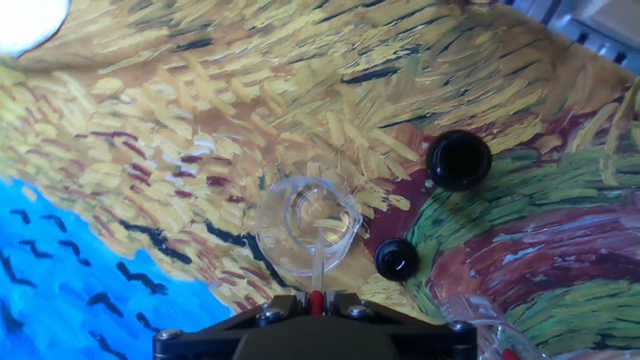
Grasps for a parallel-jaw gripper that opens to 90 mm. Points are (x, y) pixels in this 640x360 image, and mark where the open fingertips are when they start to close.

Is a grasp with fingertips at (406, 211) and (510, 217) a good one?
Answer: No

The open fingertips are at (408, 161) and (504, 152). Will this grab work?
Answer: Yes

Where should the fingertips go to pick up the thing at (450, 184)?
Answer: [[447, 119], [462, 201]]

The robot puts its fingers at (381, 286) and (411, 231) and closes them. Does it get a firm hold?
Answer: Yes

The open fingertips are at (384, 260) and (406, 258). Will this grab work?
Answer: No

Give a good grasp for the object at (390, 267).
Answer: [[363, 261], [427, 257]]

